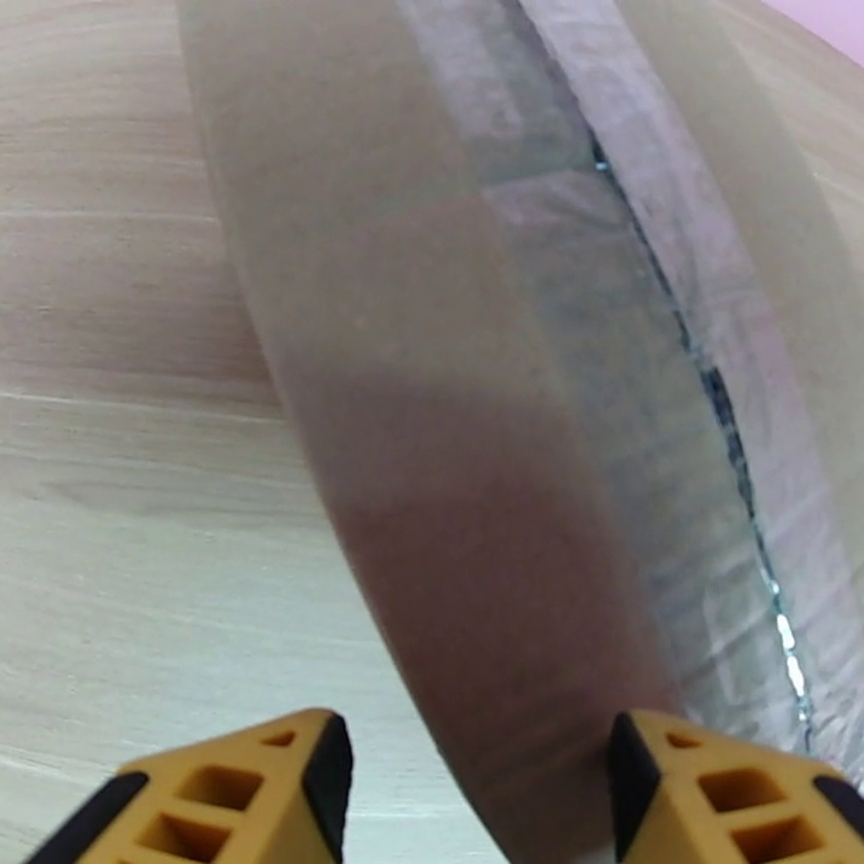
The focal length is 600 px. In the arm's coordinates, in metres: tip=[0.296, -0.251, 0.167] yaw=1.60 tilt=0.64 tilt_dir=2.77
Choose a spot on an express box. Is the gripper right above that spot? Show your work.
Express box: at (468, 427)
Spot straight below the gripper: (490, 736)
Error right in the picture ≈ -0.004 m
Error up in the picture ≈ 0.051 m
Picture right, in the arm's axes = (cos(yaw), sin(yaw)) = (cos(1.60), sin(1.60)) = (-0.029, 1.000)
Picture up, in the arm's axes = (-sin(yaw), cos(yaw)) = (-1.000, -0.029)
Move = error right * picture right + error up * picture up = -0.004 * (-0.029, 1.000) + 0.051 * (-1.000, -0.029) = (-0.051, -0.005) m
Target = tip + move = (0.296, -0.251) + (-0.051, -0.005) = (0.245, -0.256) m
Length of the move = sqrt((-0.051)^2 + (-0.005)^2) = 0.051 m
Lined up (within 0.02 m)? 0.051 >= 0.02, so no
